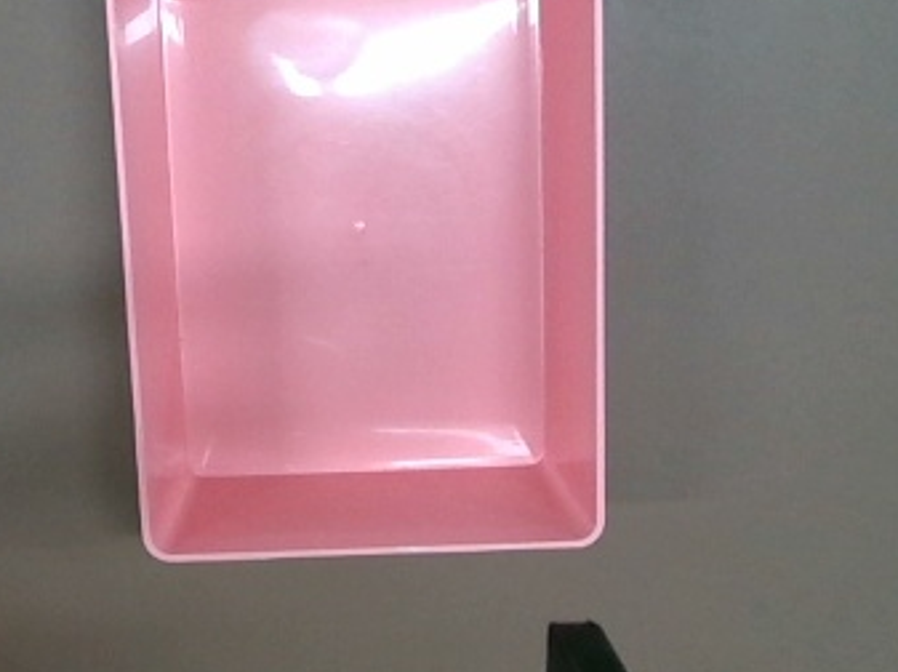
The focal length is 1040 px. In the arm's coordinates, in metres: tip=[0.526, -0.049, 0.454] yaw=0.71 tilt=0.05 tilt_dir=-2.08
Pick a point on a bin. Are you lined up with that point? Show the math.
Bin: pixel (361, 513)
Where the gripper would land: (320, 261)
Offset right in the image ≈ 0.022 m
Offset up in the image ≈ -0.137 m
Image right, in the arm's axes = (cos(yaw), sin(yaw)) = (cos(0.71), sin(0.71)) = (0.758, 0.652)
Image up, in the arm's axes = (-sin(yaw), cos(yaw)) = (-0.652, 0.758)
Move = offset right × image right + offset up × image up = 0.022 × (0.758, 0.652) + (-0.137) × (-0.652, 0.758) = (0.106, -0.090) m
New position = tip + move = (0.526, -0.049) + (0.106, -0.090) = (0.632, -0.139) m
Length of the move = √(0.106² + (-0.090)²) = 0.139 m
Lined up (within 0.02 m)? 0.139 ≥ 0.02, so no
